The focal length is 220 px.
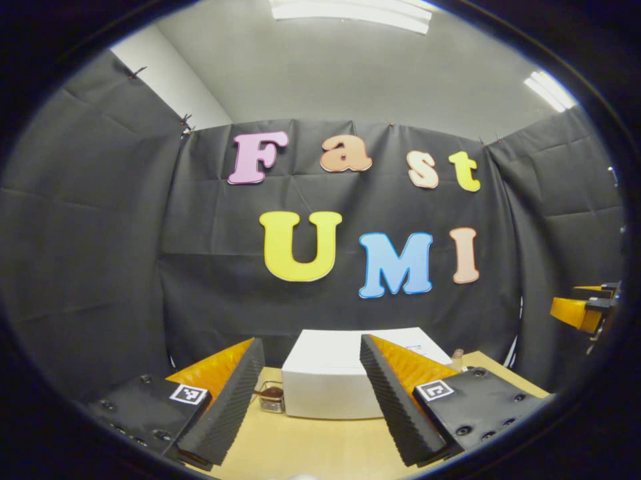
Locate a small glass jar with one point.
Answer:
[271,398]

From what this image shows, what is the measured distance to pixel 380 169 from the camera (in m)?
0.998

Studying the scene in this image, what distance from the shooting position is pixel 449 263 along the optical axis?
0.917m

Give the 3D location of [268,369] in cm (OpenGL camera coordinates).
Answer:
(-22.1, -64.2, -75.2)

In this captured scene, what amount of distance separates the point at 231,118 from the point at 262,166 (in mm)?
2127

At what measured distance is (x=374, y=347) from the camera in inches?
4.68

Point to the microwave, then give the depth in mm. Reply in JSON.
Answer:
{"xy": [325, 383], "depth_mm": 406}

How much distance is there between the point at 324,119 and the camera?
1.074 meters

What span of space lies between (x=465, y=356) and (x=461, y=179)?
1.098 meters

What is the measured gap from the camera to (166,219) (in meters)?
0.821

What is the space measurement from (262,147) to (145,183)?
24.94 inches

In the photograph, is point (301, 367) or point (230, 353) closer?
point (230, 353)

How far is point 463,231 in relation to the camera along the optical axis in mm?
945

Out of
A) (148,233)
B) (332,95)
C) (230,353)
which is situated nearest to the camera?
(230,353)

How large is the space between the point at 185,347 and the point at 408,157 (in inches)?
62.46

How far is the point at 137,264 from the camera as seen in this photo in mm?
635

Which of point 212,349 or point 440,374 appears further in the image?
point 212,349

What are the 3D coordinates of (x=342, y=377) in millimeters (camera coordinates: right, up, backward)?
(57, -371, -407)

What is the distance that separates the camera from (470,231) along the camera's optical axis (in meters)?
0.945
